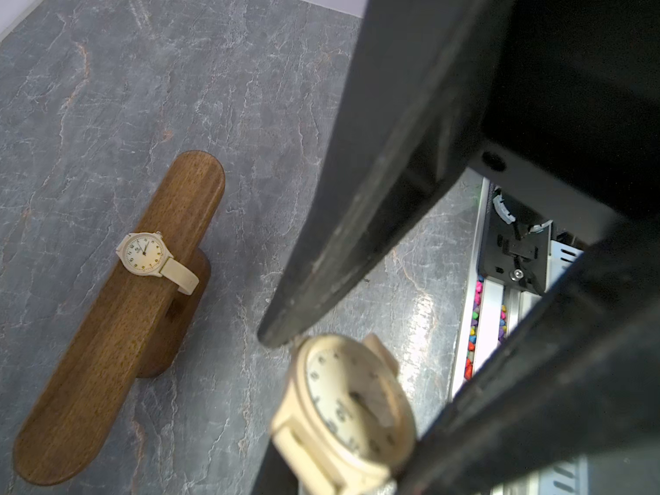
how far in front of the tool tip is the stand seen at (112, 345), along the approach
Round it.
0.10 m
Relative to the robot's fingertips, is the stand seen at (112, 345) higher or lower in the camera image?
Higher
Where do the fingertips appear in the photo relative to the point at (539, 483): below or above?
Above
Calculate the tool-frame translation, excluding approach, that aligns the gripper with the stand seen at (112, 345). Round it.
Left: 0.14 m, down: 0.06 m
